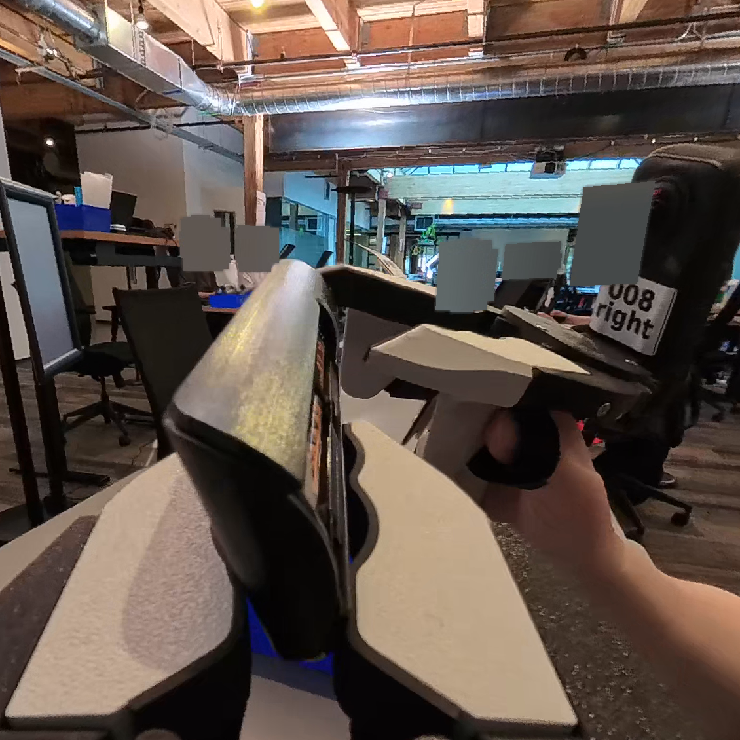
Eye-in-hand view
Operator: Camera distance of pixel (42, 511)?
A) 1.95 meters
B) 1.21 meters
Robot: A
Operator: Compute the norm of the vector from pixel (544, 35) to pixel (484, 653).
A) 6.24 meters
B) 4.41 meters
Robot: A
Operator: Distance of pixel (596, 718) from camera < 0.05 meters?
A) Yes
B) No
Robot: B
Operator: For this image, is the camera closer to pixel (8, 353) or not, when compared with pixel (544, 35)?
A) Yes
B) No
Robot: A
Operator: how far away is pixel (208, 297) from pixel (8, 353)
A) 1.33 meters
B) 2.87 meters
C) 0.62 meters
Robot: B
